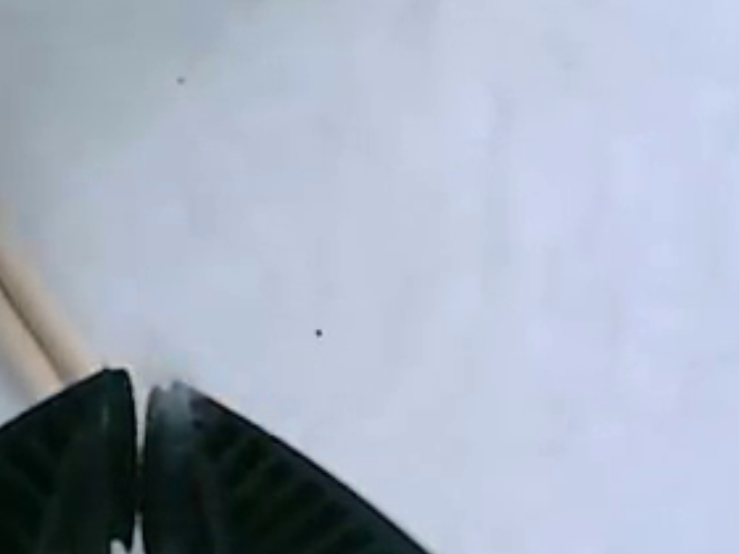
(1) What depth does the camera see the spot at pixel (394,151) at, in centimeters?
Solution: approximately 18.4 cm
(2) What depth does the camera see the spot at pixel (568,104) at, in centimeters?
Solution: approximately 18.7 cm
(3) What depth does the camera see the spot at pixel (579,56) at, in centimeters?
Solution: approximately 18.7 cm
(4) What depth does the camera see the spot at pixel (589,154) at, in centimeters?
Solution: approximately 18.8 cm
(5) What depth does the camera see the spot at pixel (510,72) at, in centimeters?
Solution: approximately 18.6 cm
